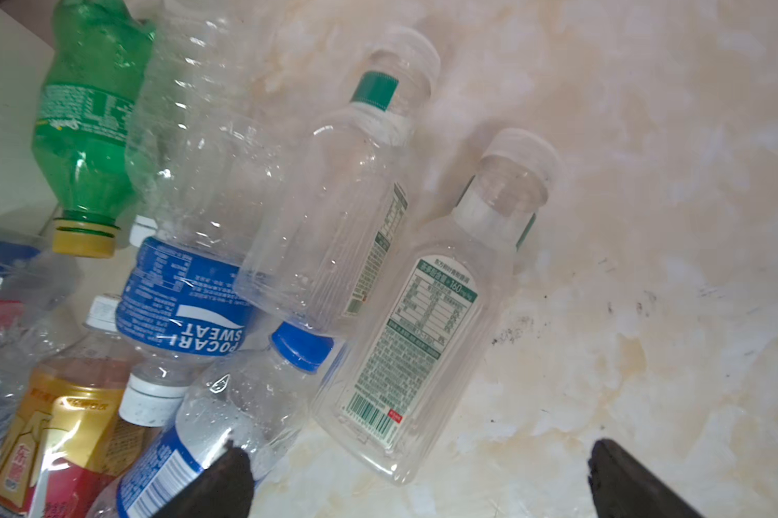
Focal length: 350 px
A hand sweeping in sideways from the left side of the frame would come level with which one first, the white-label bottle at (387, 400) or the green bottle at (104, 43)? The green bottle
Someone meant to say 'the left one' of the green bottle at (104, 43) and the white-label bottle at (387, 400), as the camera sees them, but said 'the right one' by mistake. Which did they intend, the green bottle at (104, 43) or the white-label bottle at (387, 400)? The green bottle
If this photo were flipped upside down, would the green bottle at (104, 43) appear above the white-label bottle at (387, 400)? No
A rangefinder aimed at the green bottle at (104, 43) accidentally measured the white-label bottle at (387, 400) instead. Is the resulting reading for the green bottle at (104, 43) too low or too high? Too low
